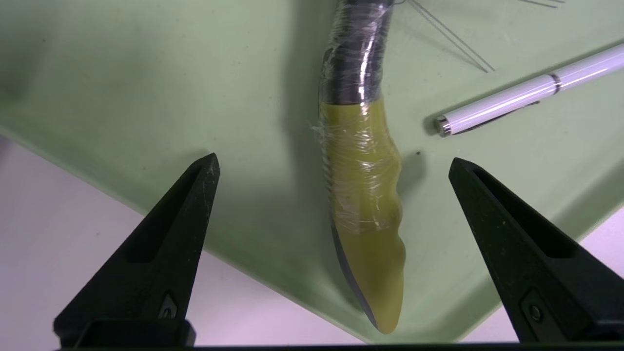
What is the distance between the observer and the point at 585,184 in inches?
5.77

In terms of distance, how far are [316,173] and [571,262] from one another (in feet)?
0.29

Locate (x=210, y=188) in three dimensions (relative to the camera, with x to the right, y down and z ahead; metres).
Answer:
(-0.037, 0.004, 0.115)

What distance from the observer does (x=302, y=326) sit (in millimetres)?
172

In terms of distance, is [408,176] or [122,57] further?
[408,176]

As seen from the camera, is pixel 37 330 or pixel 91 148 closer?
pixel 91 148

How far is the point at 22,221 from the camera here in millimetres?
141

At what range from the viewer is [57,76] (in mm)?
117

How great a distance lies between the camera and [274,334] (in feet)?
0.57

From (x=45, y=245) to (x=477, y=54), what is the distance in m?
0.21

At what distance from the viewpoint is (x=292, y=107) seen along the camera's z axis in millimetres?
126

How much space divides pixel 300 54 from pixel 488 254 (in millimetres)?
95

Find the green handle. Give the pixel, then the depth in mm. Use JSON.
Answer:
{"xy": [366, 195], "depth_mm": 112}

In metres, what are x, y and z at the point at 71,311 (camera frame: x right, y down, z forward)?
(-0.047, 0.027, 0.062)

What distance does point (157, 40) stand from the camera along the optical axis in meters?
0.12

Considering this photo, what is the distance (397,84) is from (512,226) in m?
0.07

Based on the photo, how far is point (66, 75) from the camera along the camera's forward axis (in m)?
0.12

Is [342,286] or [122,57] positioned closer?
[122,57]
